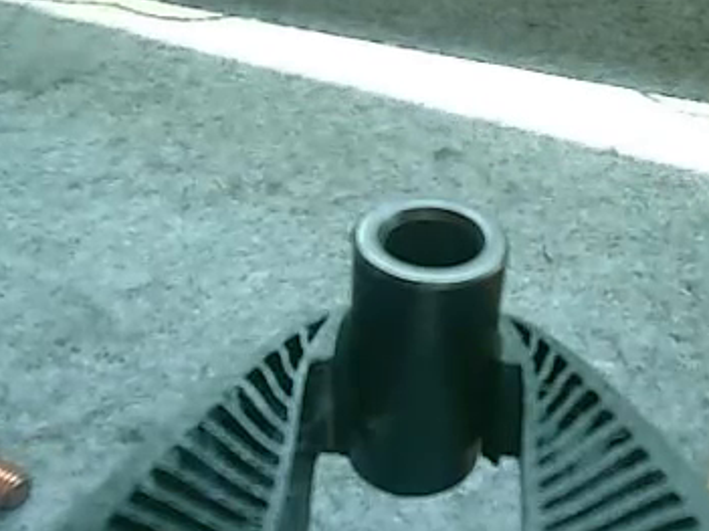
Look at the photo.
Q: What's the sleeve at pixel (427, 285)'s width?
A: Best guess: 1.9 cm.
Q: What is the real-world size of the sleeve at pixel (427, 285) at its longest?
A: I make the sleeve at pixel (427, 285) about 3.9 cm.
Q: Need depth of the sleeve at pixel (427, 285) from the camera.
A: It's roughly 10.8 cm from the lens.
